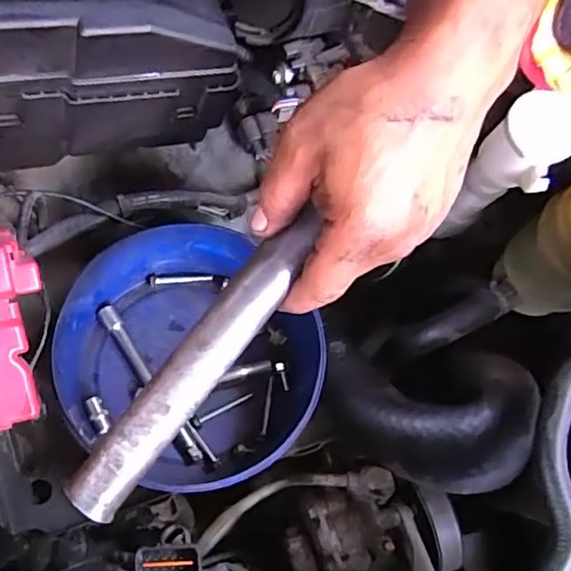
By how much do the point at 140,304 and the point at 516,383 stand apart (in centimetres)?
29.7

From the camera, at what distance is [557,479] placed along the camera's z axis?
0.30m

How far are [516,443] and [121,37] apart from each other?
1.208ft

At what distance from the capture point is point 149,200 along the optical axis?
44.6 centimetres

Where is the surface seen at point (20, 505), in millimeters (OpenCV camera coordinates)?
(-212, 175, 415)

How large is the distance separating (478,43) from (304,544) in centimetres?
40.6

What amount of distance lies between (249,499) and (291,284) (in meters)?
0.25

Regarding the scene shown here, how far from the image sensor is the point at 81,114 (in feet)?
1.16

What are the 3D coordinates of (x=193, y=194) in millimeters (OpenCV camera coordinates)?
(-76, -71, 467)

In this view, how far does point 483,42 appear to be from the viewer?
11.13 inches

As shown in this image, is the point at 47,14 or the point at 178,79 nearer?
the point at 47,14

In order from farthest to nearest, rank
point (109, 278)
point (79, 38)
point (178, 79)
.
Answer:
point (109, 278)
point (178, 79)
point (79, 38)

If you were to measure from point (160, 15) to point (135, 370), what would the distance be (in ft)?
0.85

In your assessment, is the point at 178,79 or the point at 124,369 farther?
the point at 124,369

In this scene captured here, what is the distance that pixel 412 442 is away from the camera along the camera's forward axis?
420 millimetres

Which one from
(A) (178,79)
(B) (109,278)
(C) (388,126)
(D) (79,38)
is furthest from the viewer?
(B) (109,278)

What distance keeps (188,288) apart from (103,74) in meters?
0.21

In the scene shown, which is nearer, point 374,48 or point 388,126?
point 388,126

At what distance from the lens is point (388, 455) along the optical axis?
0.45 metres

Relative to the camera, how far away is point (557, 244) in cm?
40.2

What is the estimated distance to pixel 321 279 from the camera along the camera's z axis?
30.4cm

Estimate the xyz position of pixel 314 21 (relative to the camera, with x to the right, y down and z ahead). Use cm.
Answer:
(1.7, -20.0, 48.7)

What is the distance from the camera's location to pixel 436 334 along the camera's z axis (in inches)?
18.21
